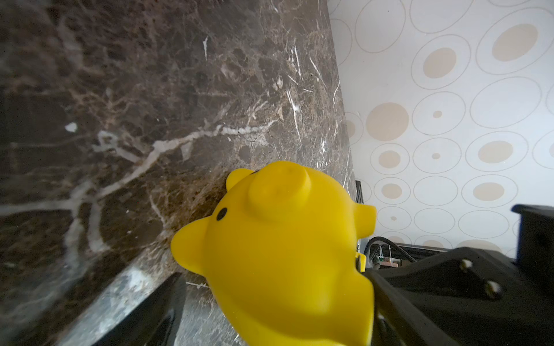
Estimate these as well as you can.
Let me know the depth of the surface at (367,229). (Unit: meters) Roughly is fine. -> roughly 0.12 m
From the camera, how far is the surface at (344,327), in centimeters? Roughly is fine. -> roughly 8 cm
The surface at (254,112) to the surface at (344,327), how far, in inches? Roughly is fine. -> roughly 7 in
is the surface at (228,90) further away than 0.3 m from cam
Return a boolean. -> false
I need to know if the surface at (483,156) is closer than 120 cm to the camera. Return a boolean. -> true
